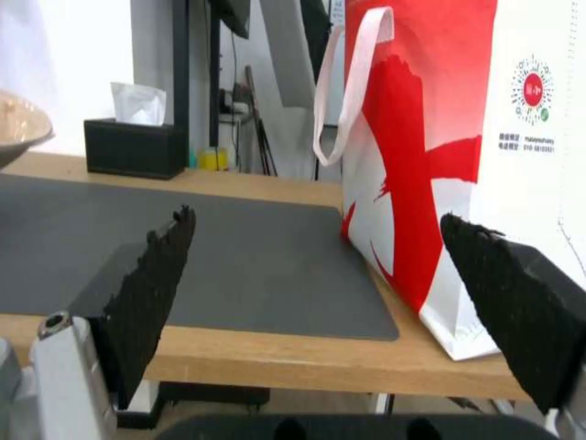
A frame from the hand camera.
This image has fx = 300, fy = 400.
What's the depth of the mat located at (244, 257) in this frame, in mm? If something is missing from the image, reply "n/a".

about 415 mm

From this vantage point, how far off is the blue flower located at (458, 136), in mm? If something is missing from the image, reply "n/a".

n/a

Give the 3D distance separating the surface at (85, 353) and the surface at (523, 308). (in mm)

about 110 mm

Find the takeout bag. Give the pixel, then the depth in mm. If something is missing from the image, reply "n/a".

(464, 153), 259 mm

